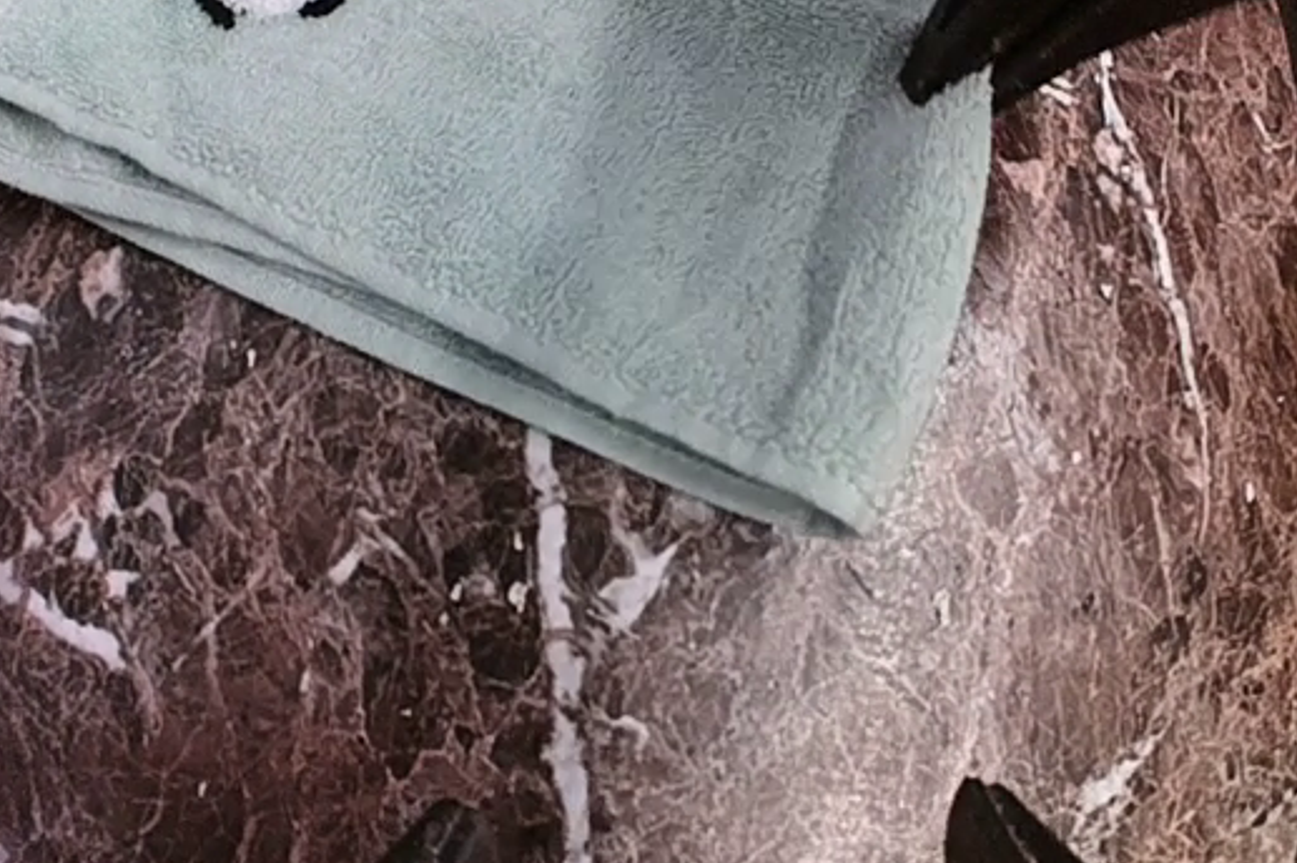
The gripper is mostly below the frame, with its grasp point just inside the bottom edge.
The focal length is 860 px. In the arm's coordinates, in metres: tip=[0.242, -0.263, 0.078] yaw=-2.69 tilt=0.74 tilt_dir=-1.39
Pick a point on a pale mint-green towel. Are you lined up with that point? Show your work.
Pale mint-green towel: pixel (570, 146)
Where the gripper would land, going straight down: (640, 759)
Gap right in the image ≈ -0.018 m
Gap up in the image ≈ 0.118 m
Image right, in the arm's axes = (cos(yaw), sin(yaw)) = (cos(-2.69), sin(-2.69)) = (-0.900, -0.436)
Image up, in the arm's axes = (-sin(yaw), cos(yaw)) = (0.436, -0.900)
Move = gap right × image right + gap up × image up = -0.018 × (-0.900, -0.436) + 0.118 × (0.436, -0.900) = (0.068, -0.098) m
Goal = tip + move = (0.242, -0.263) + (0.068, -0.098) = (0.310, -0.361) m
Distance to move = √(0.068² + (-0.098)²) = 0.119 m
Lined up (within 0.02 m)? 0.119 ≥ 0.02, so no
